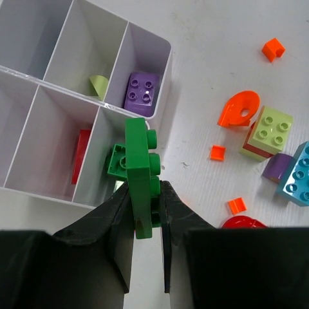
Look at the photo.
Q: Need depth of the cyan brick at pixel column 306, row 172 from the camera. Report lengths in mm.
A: 264
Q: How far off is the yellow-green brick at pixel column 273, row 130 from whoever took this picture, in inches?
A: 10.1
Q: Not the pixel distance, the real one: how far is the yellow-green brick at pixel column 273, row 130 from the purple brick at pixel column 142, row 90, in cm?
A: 14.9
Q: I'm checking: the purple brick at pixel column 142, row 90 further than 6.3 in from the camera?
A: Yes
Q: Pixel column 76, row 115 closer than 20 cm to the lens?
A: No
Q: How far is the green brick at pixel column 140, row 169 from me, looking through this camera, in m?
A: 0.103
